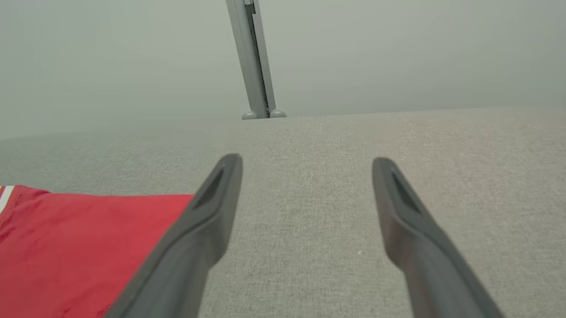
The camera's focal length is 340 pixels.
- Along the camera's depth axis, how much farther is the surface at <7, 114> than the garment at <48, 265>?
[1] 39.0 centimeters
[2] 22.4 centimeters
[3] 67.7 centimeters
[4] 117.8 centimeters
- 3
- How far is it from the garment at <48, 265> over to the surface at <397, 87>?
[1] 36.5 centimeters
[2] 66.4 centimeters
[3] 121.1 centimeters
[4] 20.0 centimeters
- 2
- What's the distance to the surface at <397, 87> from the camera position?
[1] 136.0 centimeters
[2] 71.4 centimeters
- 2
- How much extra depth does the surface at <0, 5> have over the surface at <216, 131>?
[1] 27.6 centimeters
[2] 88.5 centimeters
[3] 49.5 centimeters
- 1
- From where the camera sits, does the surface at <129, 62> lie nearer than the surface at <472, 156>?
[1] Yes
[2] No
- 2
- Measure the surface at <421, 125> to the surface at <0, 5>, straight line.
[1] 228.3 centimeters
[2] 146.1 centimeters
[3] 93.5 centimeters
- 3
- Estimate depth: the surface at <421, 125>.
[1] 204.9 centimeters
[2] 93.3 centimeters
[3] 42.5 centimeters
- 3
